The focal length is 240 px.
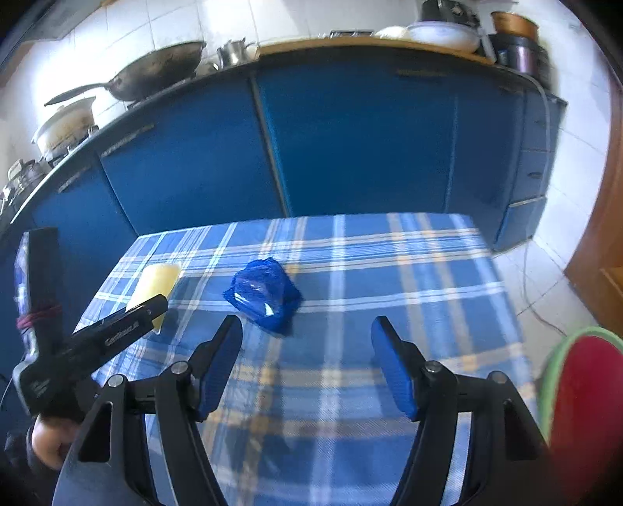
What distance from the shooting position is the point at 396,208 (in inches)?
23.44

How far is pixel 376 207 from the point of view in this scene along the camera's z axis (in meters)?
0.581

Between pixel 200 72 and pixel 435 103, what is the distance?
77.8 centimetres

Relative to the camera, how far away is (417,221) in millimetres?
267

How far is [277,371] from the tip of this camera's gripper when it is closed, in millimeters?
66

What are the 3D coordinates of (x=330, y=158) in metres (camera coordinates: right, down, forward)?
(0.047, -0.210, 0.477)

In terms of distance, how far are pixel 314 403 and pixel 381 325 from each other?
8.3cm

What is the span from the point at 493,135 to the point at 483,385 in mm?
763

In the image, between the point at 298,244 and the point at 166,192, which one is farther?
the point at 166,192

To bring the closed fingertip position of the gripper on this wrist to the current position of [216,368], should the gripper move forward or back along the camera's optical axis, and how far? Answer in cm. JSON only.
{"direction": "back", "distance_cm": 5.0}

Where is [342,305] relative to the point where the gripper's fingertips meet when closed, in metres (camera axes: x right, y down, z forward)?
(0.027, 0.005, 0.072)

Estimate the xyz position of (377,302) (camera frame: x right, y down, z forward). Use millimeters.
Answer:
(59, 38, 196)

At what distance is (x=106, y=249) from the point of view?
0.470 m

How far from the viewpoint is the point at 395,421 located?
4.75 inches

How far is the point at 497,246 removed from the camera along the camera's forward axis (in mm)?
823

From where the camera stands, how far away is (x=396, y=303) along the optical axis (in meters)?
0.191

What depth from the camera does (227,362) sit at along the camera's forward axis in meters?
0.093

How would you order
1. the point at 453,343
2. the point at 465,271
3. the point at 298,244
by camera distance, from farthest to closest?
1. the point at 298,244
2. the point at 465,271
3. the point at 453,343

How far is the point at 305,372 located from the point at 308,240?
0.507 ft

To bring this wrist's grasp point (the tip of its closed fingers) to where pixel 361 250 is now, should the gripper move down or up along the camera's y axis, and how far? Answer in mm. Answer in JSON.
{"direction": "up", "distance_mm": 44}

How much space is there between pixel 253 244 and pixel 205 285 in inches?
3.09

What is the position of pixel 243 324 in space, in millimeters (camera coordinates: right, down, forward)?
(-59, 60, 204)

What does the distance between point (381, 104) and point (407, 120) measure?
7.7cm

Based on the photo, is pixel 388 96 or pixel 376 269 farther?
pixel 388 96

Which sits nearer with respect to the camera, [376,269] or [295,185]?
[376,269]

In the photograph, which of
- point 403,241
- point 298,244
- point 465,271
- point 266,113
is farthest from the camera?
point 266,113

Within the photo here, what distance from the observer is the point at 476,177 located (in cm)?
57.5
